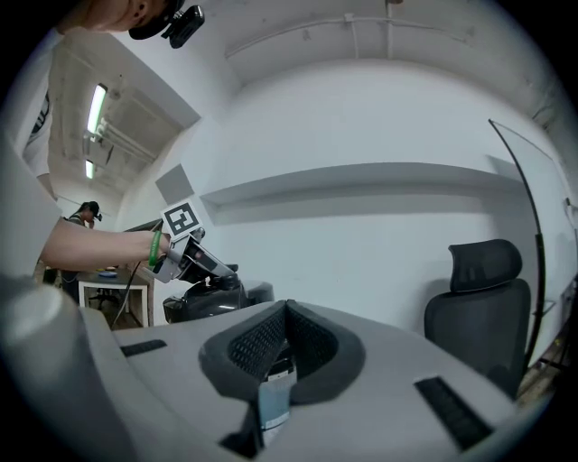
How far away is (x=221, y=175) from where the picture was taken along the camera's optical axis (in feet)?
2.20

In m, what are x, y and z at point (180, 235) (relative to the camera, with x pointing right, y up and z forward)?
(-0.192, -0.004, 0.204)

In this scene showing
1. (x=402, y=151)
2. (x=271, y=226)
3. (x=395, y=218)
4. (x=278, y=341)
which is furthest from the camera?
(x=271, y=226)

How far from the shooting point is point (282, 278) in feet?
1.97

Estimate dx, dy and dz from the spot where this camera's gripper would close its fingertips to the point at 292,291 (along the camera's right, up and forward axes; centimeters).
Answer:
(2.1, -20.3, 46.5)

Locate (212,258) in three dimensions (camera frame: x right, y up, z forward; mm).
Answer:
(-144, -49, 236)

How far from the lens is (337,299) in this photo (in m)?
0.50

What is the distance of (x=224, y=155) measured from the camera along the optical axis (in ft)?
2.35

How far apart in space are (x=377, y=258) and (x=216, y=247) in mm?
855

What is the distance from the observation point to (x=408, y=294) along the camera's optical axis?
1.339 ft

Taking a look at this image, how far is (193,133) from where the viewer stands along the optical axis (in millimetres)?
662

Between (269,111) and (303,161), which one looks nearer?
(303,161)

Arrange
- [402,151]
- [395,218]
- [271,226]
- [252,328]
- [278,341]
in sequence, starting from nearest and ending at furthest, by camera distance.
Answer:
[252,328], [278,341], [402,151], [395,218], [271,226]

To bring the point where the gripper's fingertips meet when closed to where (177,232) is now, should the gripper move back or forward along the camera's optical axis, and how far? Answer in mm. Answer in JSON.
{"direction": "forward", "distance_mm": 96}

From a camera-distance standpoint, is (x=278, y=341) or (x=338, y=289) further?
(x=338, y=289)

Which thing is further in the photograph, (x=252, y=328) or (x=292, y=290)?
(x=292, y=290)

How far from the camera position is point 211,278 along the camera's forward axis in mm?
243

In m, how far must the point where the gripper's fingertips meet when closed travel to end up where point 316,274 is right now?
0.48

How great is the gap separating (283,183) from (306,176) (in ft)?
0.39

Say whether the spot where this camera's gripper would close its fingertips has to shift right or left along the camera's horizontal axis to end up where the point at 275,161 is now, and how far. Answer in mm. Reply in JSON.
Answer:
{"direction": "left", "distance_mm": 55}

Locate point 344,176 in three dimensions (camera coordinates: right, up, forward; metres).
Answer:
(0.234, 0.238, 0.524)

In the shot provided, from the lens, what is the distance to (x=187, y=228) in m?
0.21

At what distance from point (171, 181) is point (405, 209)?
1.29m

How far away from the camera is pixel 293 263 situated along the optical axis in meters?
0.60

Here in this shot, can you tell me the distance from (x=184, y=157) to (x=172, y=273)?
745 mm

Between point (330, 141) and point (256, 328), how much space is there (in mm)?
648

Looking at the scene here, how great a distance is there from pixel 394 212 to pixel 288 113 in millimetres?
772
